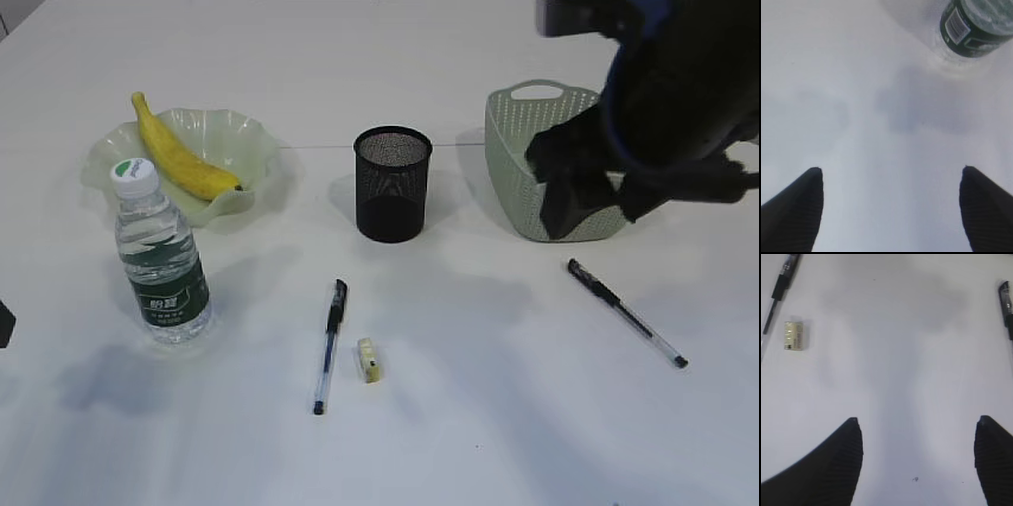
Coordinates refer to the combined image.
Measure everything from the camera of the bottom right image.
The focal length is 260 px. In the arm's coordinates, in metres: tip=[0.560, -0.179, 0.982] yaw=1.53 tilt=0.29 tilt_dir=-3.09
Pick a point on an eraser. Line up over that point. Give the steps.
Eraser: pixel (794, 334)
Going straight down, the gripper lands at: (917, 369)
Offset right in the picture ≈ -0.139 m
Offset up in the picture ≈ 0.041 m
Picture right, in the arm's axes = (cos(yaw), sin(yaw)) = (cos(1.53), sin(1.53)) = (0.041, 0.999)
Picture up, in the arm's axes = (-sin(yaw), cos(yaw)) = (-0.999, 0.041)
Move = offset right × picture right + offset up × picture up = -0.139 × (0.041, 0.999) + 0.041 × (-0.999, 0.041) = (-0.047, -0.137) m
New position = tip + move = (0.560, -0.179) + (-0.047, -0.137) = (0.513, -0.316) m
Distance to move = √((-0.047)² + (-0.137)²) = 0.145 m
Lined up before moving (within 0.02 m)? 0.145 ≥ 0.02, so no
